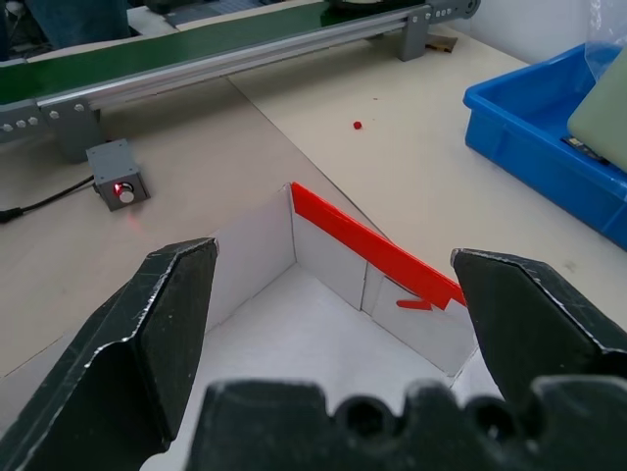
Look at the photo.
What is the depth value of the spot at pixel <444, 57>, in cm? Leave out the unit.
Answer:
57.1
What is the depth value of the spot at pixel <503, 183>, in cm? Leave out the unit.
Answer:
38.7
What is the depth value of the spot at pixel <24, 126>, in cm? Leave out the unit.
Answer:
35.8
What is the depth value of the spot at pixel <27, 345>, in cm? Leave out the unit.
Answer:
26.8
